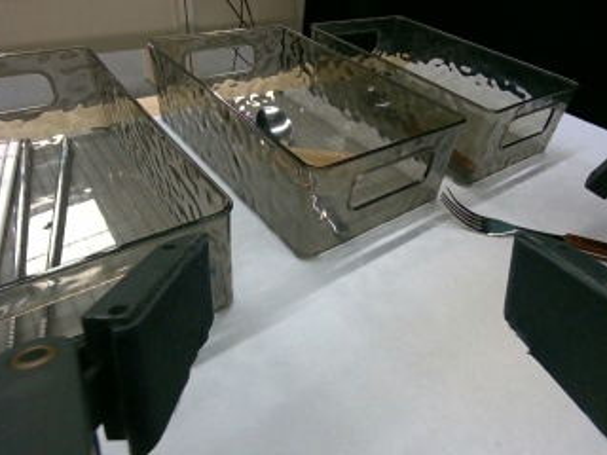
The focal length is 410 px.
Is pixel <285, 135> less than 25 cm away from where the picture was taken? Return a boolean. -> false
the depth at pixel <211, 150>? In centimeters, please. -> 35.2
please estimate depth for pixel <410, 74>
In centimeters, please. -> 38.3
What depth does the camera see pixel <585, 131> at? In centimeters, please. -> 49.2
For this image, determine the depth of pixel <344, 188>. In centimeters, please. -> 26.4
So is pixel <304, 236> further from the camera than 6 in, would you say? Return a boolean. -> true
